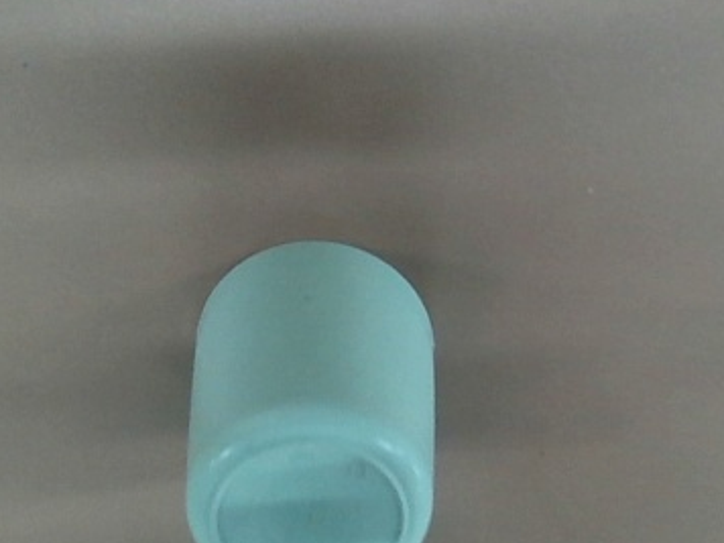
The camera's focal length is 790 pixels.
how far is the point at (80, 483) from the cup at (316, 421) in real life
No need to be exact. 13 centimeters
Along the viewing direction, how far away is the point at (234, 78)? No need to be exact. 22 centimeters
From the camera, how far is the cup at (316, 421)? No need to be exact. 17 centimeters
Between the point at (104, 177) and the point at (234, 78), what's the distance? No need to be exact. 5 centimeters
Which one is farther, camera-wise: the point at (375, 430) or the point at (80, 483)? the point at (80, 483)
